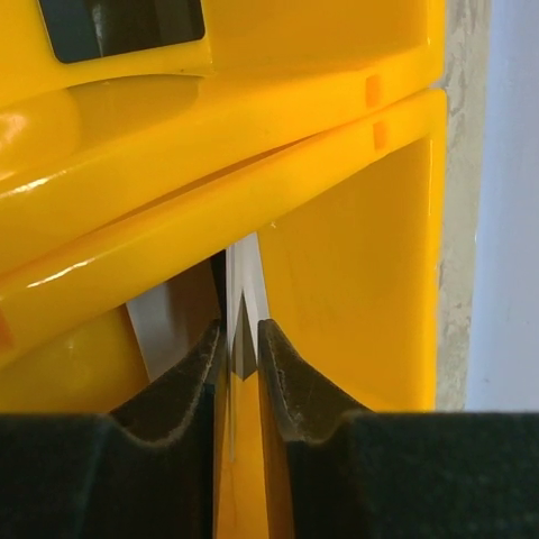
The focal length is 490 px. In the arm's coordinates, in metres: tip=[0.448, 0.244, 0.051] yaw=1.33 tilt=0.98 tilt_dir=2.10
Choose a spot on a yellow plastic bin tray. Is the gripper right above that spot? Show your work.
Yellow plastic bin tray: at (347, 282)
Spot straight below the gripper: (192, 309)
Gap right in the image ≈ 0.035 m
Gap up in the image ≈ 0.010 m
Image right, in the arm's axes = (cos(yaw), sin(yaw)) = (cos(1.33), sin(1.33)) = (0.238, 0.971)
Image up, in the arm's axes = (-sin(yaw), cos(yaw)) = (-0.971, 0.238)
Move = gap right × image right + gap up × image up = 0.035 × (0.238, 0.971) + 0.010 × (-0.971, 0.238) = (-0.001, 0.036) m
Target = tip + move = (0.448, 0.244) + (-0.001, 0.036) = (0.447, 0.280) m
Length of the move = √((-0.001)² + 0.036²) = 0.036 m
Lined up (within 0.02 m)? 0.036 ≥ 0.02, so no
